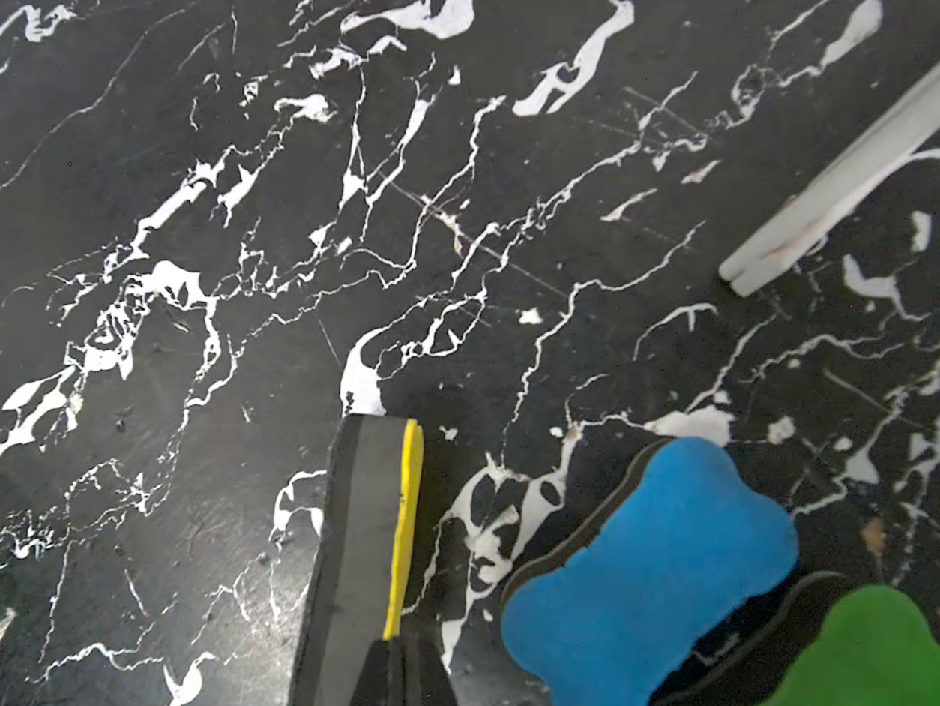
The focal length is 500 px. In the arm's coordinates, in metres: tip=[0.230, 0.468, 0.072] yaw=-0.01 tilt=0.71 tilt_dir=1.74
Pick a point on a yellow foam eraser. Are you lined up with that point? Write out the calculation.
Yellow foam eraser: pixel (369, 544)
Spot straight below the gripper: (408, 664)
Gap right in the image ≈ -0.018 m
Gap up in the image ≈ 0.017 m
Image right, in the arm's axes = (cos(yaw), sin(yaw)) = (cos(-0.01), sin(-0.01)) = (1.000, -0.010)
Image up, in the arm's axes = (-sin(yaw), cos(yaw)) = (0.010, 1.000)
Move = gap right × image right + gap up × image up = -0.018 × (1.000, -0.010) + 0.017 × (0.010, 1.000) = (-0.018, 0.017) m
Target = tip + move = (0.230, 0.468) + (-0.018, 0.017) = (0.212, 0.485) m
Length of the move = √((-0.018)² + 0.017²) = 0.025 m
Lined up (within 0.02 m)? 0.025 ≥ 0.02, so no
